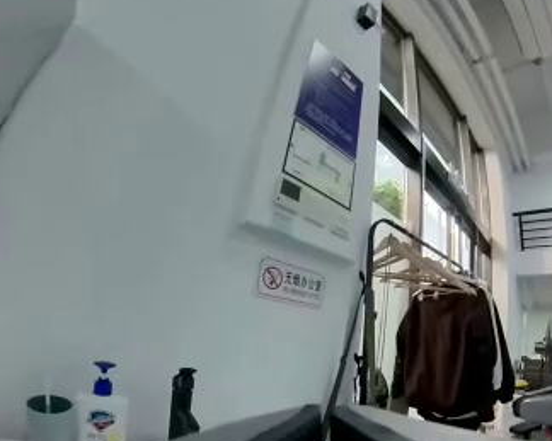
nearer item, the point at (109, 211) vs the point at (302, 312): The point at (109, 211)
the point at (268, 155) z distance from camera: 0.759 m
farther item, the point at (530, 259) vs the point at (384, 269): The point at (530, 259)
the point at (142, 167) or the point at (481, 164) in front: The point at (142, 167)
